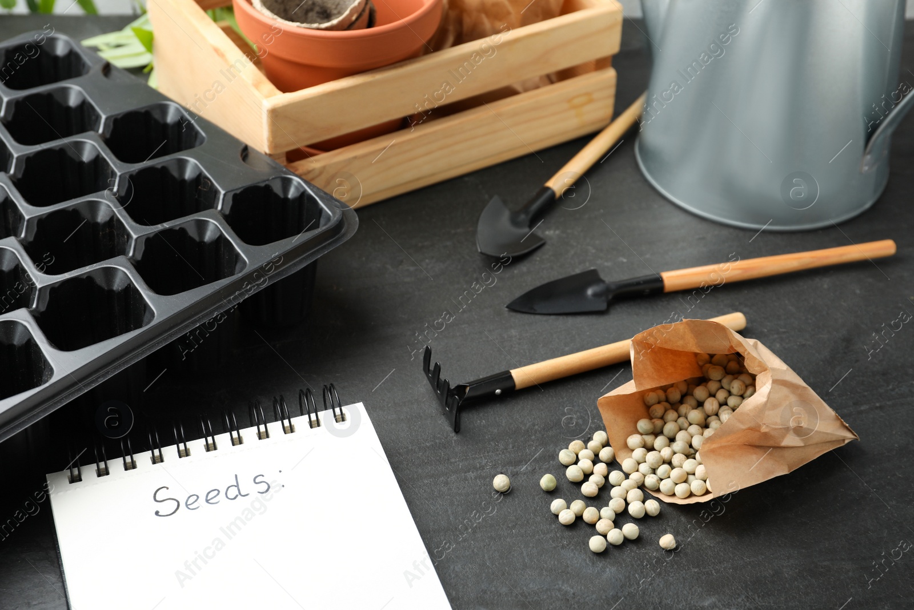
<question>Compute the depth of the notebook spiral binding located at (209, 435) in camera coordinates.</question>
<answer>About 56.4 centimetres from the camera.</answer>
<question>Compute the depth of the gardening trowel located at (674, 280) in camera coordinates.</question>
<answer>About 65.4 centimetres from the camera.</answer>
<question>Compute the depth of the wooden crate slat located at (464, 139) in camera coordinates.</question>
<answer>About 71.3 centimetres from the camera.</answer>
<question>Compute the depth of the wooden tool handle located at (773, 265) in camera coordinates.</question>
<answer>About 66.4 centimetres from the camera.</answer>
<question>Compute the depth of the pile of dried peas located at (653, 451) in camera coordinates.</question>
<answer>About 57.7 centimetres from the camera.</answer>
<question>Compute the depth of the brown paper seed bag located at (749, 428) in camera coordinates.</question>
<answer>About 54.1 centimetres from the camera.</answer>
